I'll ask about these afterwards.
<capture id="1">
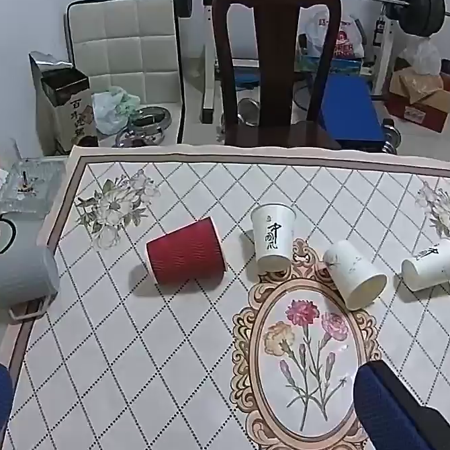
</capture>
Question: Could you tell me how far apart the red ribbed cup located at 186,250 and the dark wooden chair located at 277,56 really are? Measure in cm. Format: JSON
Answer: {"result_cm": 94.3}

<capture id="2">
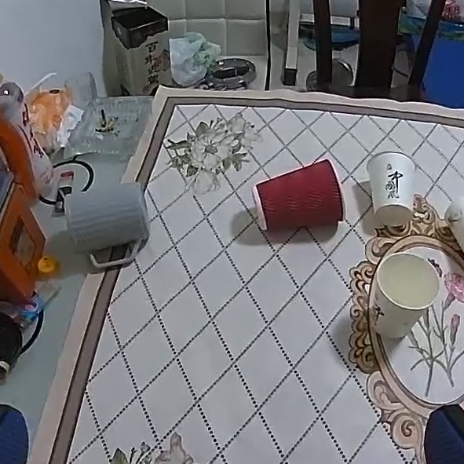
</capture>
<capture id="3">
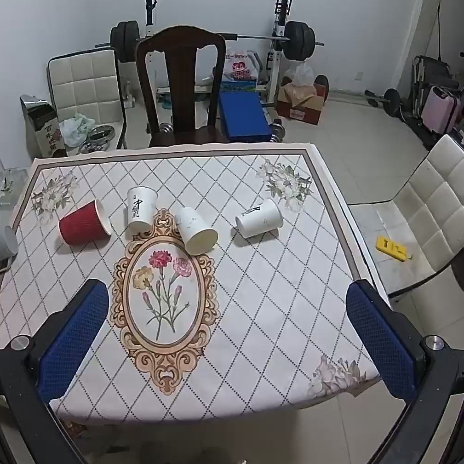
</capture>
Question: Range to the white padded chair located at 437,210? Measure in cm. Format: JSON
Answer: {"result_cm": 88.8}

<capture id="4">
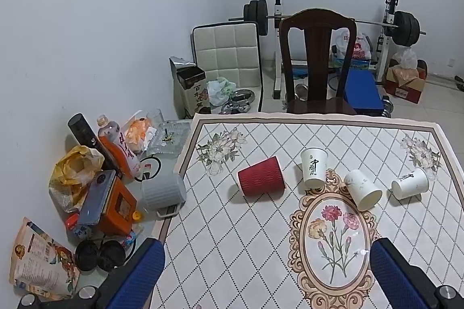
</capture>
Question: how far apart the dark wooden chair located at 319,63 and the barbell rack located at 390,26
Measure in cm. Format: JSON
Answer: {"result_cm": 110.4}

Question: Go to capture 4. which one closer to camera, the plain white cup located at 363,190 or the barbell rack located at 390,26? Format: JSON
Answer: {"result": "plain white cup"}

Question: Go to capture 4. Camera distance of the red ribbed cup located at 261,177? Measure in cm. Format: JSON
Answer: {"result_cm": 58.3}

